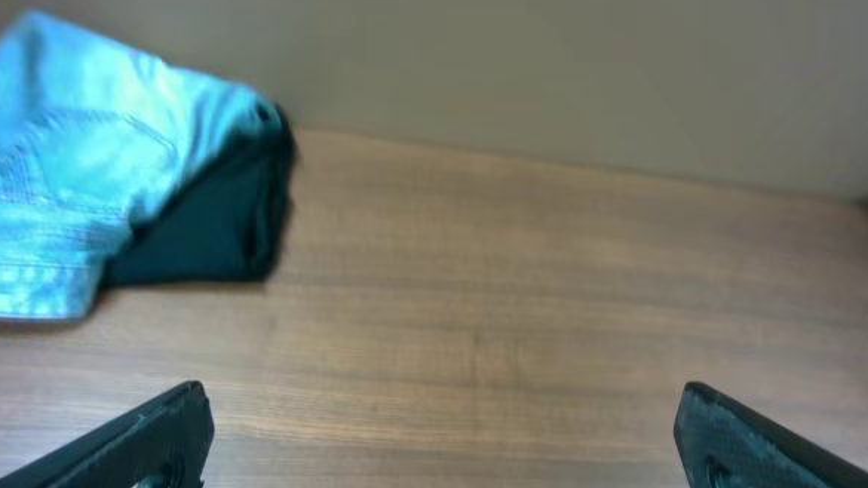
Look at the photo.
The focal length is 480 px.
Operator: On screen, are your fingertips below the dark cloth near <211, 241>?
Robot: Yes.
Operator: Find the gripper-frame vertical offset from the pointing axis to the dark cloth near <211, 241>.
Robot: The gripper should go 10.4 centimeters down.
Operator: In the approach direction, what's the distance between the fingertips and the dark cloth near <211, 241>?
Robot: Approx. 27.8 centimeters.
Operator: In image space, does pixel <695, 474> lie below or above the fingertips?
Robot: Pixel <695, 474> appears below the fingertips in the picture.
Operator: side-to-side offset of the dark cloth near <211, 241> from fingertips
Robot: Probably 19.2 centimeters to the left.
